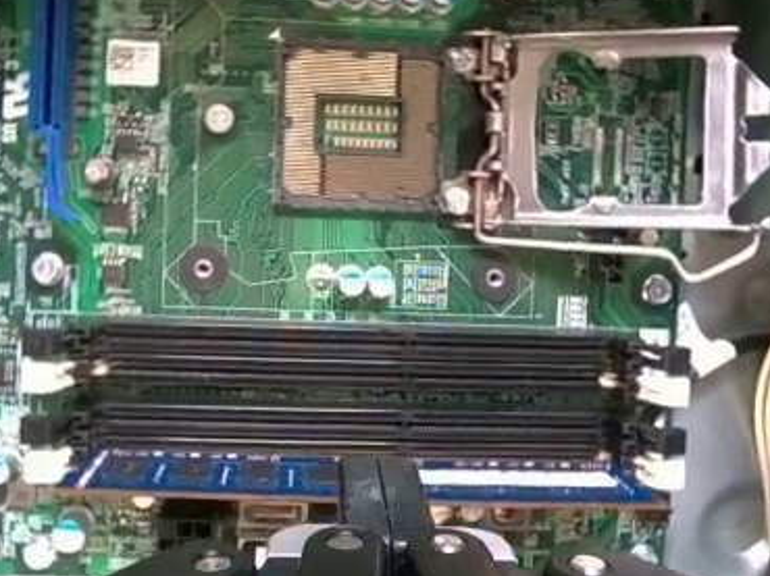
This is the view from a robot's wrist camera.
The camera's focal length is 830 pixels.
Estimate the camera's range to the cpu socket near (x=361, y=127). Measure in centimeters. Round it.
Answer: 21 centimeters.
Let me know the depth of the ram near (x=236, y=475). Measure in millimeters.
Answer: 196 millimeters.
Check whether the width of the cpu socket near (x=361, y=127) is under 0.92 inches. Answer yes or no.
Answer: No.
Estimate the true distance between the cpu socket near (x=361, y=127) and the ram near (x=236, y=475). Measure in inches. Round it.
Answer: 4 inches.
